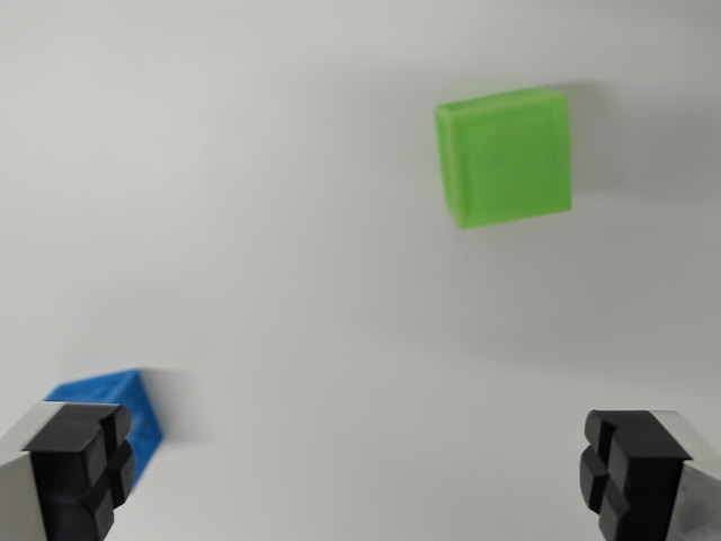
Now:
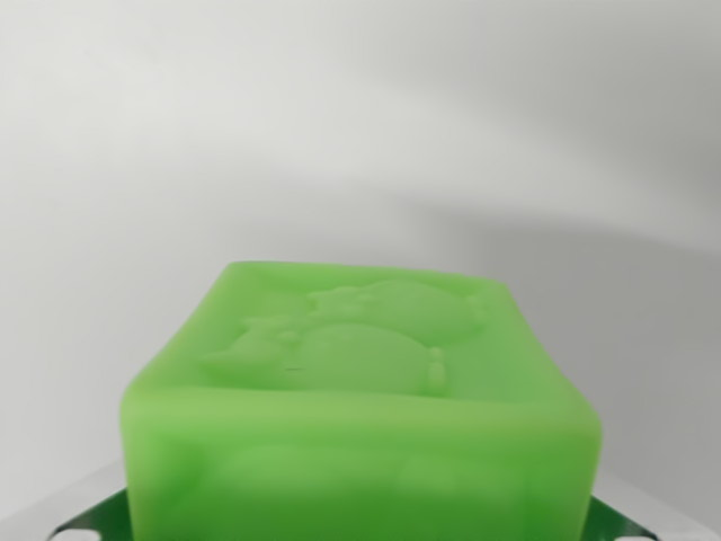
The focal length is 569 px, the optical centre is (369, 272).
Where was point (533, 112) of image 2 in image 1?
[496, 71]
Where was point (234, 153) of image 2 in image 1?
[328, 138]
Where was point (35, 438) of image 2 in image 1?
[243, 338]
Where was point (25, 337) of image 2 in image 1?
[228, 275]
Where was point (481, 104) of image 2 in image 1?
[464, 74]
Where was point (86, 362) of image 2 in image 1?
[265, 283]
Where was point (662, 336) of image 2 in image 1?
[609, 188]
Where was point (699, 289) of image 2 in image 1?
[624, 153]
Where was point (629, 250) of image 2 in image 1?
[574, 140]
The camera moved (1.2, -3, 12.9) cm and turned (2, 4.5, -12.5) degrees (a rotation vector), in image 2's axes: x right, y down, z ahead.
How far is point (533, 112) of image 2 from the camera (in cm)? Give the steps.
Match in image 1: (496, 71)
Lens distortion: small
With the camera's turn undone = (496, 71) rotated by (-2, -4.5, 12.5) degrees = (486, 123)
Shift in x = 486 - 533 = -47 px
Pixels from centre = 486 - 369 = 117 px
Depth = (focal length * move right - pixels from centre * move ahead) / shift = (569 * 1.2 - 117 * 12.9) / (-47) = (682.8 - 1509.3) / (-47) = -826.5 / (-47) = 17.6 cm
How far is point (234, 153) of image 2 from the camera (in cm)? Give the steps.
Match in image 1: (328, 138)
Lens distortion: small
With the camera's turn undone = (328, 138) rotated by (-2, -4.5, 12.5) degrees = (312, 147)
Shift in x = 312 - 234 = 78 px
Pixels from centre = 312 - 369 = -57 px
Depth = (focal length * move right - pixels from centre * move ahead) / shift = (569 * 1.2 - (-57) * 12.9) / 78 = (682.8 - (-735.3)) / 78 = 1418.1 / 78 = 18.2 cm
